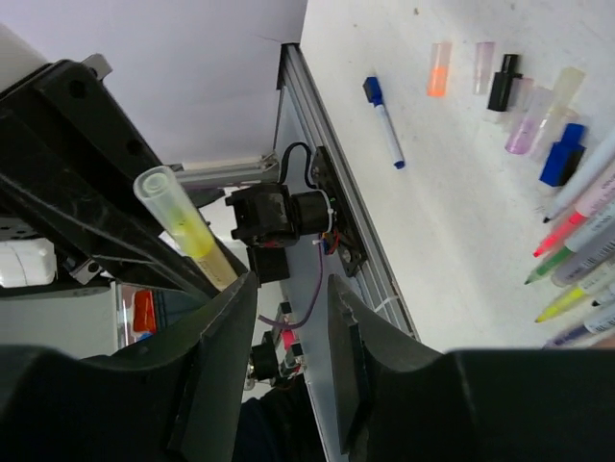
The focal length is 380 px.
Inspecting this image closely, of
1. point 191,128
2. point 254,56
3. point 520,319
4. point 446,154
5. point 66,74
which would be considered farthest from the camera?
point 191,128

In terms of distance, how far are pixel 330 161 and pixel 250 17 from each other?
270 mm

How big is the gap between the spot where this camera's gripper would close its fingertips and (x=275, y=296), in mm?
1042

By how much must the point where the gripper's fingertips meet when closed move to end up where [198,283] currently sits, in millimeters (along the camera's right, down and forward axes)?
(-44, 5, 24)

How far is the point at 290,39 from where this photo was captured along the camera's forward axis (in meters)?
0.649

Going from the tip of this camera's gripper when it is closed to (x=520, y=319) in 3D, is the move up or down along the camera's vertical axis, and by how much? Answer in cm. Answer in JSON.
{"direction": "down", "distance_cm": 4.1}

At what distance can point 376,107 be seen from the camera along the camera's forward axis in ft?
1.282

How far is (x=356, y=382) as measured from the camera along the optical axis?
0.066 metres

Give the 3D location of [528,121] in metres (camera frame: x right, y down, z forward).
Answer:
(0.133, -0.069, 0.224)

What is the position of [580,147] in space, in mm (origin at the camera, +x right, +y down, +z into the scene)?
(147, -48, 200)

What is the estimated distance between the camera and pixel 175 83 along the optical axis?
0.660m

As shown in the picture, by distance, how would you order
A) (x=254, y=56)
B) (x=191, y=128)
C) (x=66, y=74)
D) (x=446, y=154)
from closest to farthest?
(x=66, y=74) < (x=446, y=154) < (x=254, y=56) < (x=191, y=128)

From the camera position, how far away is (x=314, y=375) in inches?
33.99

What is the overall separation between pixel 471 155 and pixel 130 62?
0.562 meters

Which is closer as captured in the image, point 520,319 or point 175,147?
point 520,319

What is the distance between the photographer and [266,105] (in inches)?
30.17

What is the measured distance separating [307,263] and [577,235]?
1.927ft

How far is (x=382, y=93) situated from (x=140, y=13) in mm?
395

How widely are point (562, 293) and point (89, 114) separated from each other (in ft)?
0.884

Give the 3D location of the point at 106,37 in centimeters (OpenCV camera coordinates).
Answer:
(-30.1, -29.8, 55.5)

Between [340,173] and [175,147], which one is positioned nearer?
[340,173]

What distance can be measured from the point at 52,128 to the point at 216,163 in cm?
72.6

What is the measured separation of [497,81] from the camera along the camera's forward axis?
236 millimetres

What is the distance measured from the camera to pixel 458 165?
299 mm

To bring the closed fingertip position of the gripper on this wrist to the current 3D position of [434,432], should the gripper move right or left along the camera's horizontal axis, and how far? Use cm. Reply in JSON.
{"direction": "right", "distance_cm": 1.9}

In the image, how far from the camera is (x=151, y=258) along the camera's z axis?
171 millimetres

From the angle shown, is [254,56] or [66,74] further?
[254,56]
